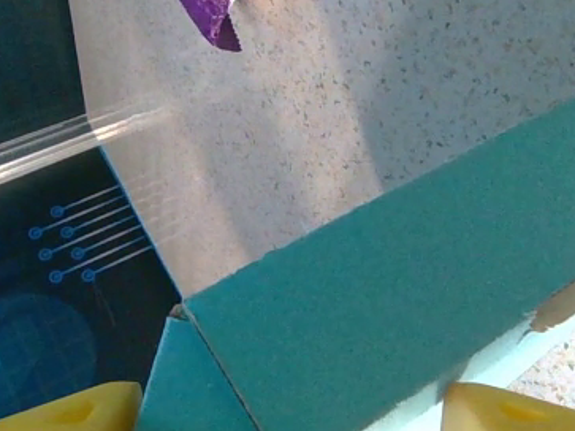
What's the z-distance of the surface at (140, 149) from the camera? 67.9 cm
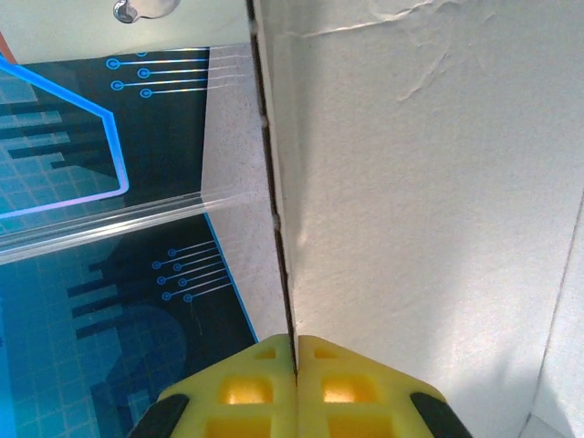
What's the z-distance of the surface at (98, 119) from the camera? 55.9 cm
